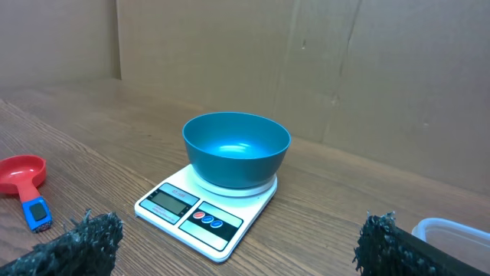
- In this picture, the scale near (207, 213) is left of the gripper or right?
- left
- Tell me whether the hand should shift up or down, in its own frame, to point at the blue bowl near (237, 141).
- down
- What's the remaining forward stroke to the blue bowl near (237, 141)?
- about 349 millimetres
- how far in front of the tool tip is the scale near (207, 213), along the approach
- about 191 millimetres
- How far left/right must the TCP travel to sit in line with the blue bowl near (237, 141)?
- 12 millimetres left
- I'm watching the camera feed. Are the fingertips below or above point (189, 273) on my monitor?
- above
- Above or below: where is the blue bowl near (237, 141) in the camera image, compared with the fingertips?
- above
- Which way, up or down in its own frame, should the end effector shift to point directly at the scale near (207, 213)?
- down
